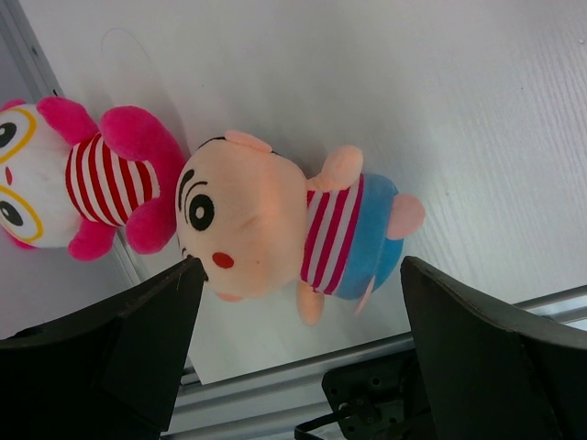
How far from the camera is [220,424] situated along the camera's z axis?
37.6 centimetres

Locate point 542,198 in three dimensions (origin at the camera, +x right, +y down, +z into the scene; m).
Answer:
(0.179, -0.016, 0.259)

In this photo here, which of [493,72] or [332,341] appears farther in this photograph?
[332,341]

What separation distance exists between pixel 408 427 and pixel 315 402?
151 mm

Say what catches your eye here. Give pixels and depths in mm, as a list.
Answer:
- peach-headed doll (275,225): 220 mm
- white-headed doll (83,183): 277 mm

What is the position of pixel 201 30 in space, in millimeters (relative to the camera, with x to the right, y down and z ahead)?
(-80, -156, 293)

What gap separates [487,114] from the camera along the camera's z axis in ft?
0.840

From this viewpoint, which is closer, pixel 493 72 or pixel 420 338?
pixel 420 338

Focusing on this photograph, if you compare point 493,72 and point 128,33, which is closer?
point 493,72

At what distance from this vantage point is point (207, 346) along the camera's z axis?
35.9 cm

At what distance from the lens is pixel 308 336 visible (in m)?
0.329

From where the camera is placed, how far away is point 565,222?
0.259 meters

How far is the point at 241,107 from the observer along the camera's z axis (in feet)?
0.979

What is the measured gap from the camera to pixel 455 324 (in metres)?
0.096

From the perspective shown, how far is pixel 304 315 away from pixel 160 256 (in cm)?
16.8

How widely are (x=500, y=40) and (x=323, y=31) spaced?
0.409 ft

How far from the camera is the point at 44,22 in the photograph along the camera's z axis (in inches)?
12.85

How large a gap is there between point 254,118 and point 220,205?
0.112 metres
